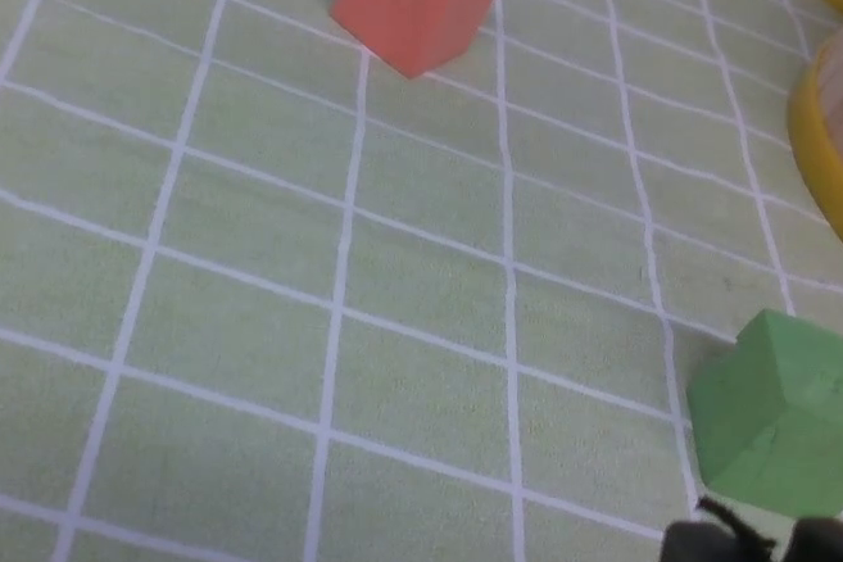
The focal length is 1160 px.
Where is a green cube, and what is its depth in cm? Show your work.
Pixel: (797, 413)
Edge pixels: (768, 510), (828, 331)
Apparent span = sqrt((828 - 768)^2 + (510 - 331)^2) = 189 px
Physical span: about 4.8 cm
Depth = focal length * physical span / apparent span = 1160 * 4.8 / 189 = 29.5 cm
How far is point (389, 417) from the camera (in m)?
0.268
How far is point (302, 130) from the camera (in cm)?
32.8
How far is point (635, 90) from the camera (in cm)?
41.7
